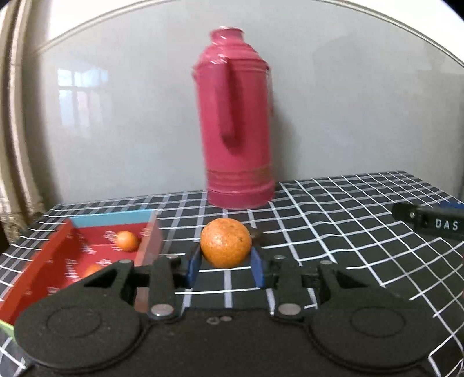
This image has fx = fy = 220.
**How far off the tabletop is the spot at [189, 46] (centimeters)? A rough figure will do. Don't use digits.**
thirty-six centimetres

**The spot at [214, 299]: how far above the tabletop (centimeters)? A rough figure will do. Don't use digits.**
zero centimetres

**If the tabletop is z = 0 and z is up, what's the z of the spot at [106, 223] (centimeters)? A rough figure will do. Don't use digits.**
four centimetres

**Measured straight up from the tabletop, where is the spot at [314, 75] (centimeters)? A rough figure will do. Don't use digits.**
twenty-seven centimetres

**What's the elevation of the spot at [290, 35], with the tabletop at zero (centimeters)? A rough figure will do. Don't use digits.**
thirty-eight centimetres

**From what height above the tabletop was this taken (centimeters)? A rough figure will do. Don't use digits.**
nineteen centimetres

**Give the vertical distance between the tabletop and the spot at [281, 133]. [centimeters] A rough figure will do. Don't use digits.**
twelve centimetres

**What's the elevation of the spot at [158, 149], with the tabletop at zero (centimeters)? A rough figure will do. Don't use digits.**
eleven centimetres

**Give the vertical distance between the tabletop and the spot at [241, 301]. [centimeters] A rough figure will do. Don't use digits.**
zero centimetres

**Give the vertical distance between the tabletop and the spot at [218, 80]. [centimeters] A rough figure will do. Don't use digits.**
twenty-three centimetres

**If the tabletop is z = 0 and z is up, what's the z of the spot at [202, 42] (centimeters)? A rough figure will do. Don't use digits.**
thirty-seven centimetres

